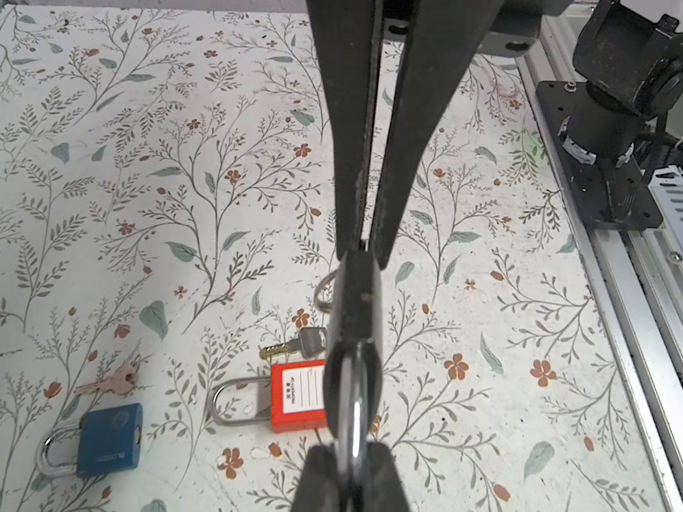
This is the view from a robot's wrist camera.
In which direction, leftward or rightward from the camera, would a sideways sweep of the key located at column 311, row 339 bring it into contact with the blue padlock located at column 110, row 428?

Leftward.

Would sliding the key located at column 311, row 339 a little rightward in the image bring it nearer to the blue padlock located at column 110, row 428?

No.

With a dark bar growing down from the image's top, would the key located at column 311, row 339 stay uncovered longer than the blue padlock located at column 110, row 428?

No.

